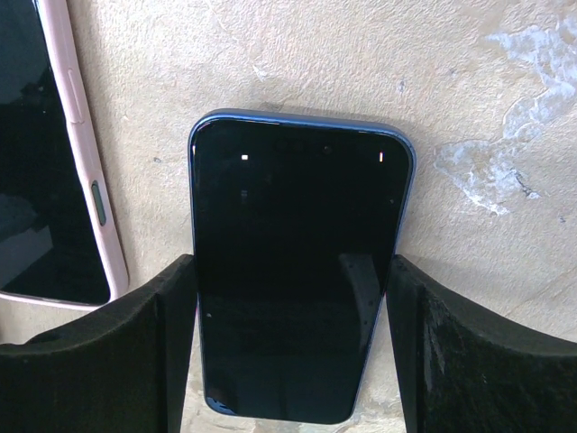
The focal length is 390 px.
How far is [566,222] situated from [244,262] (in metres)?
0.113

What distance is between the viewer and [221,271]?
5.74 inches

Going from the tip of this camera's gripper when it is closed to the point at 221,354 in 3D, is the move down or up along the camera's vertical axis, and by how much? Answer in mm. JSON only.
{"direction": "down", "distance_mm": 41}

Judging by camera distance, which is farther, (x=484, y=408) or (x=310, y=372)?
(x=310, y=372)

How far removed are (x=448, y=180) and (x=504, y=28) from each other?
48mm

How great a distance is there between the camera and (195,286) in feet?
0.454

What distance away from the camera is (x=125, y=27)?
0.431 ft

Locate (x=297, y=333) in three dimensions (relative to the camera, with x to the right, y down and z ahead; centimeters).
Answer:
(0.4, 4.7, 15.7)

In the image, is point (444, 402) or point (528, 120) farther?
point (528, 120)

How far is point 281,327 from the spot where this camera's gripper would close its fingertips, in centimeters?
2.8

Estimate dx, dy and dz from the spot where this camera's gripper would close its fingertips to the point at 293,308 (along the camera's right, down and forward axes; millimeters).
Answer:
(0, 18, 2)

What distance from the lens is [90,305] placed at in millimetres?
178

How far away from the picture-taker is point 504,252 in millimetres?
139

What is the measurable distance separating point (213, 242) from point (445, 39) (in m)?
0.099

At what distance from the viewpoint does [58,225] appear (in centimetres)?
16.0

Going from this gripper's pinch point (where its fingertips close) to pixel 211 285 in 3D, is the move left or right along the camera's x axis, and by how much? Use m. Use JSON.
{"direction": "left", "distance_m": 0.031}

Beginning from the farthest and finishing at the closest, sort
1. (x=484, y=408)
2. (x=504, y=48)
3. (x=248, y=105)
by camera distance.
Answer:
(x=248, y=105)
(x=504, y=48)
(x=484, y=408)

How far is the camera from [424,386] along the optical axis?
0.103 m

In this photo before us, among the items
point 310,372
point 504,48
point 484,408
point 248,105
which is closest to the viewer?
point 484,408

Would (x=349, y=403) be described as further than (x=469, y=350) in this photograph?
Yes

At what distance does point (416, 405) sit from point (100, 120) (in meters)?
0.145

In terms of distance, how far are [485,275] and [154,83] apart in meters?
0.139

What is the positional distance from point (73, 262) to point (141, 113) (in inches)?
2.87

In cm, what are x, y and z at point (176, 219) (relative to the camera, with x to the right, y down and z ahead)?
(-4.6, 0.1, 16.1)

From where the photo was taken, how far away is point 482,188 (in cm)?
13.1

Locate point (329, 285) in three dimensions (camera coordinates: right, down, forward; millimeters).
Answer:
(15, 26, 145)

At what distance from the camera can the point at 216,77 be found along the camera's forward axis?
13.3 cm
